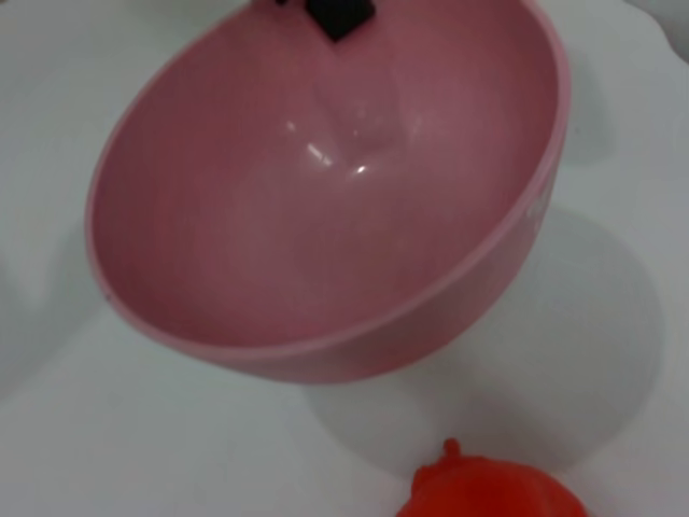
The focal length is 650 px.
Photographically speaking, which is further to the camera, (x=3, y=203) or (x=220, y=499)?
(x=3, y=203)

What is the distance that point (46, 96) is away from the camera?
1.519ft

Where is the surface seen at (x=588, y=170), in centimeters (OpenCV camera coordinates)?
(12.8, -4.8, 35.5)

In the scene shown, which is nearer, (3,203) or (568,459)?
(568,459)

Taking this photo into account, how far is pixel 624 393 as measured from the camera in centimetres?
27.7

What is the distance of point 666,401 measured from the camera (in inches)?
10.72

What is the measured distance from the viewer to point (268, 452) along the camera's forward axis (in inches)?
10.99

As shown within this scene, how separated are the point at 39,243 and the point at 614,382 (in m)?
0.31

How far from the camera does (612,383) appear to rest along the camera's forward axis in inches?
11.04

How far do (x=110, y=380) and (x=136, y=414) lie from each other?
25 millimetres

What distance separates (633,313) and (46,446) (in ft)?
0.90

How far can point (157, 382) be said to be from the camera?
1.013 ft

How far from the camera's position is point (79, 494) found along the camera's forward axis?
282 mm

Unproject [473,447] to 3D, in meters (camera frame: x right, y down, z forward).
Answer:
(0.050, 0.077, 0.268)

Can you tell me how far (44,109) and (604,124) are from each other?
0.36m

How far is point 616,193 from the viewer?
0.34 meters

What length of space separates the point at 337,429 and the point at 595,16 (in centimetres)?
32.7

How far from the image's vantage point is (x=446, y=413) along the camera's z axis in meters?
0.28

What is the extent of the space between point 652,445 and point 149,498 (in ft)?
0.68

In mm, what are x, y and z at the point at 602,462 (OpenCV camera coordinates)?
(99, 80, 261)

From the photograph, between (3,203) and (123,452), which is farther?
(3,203)
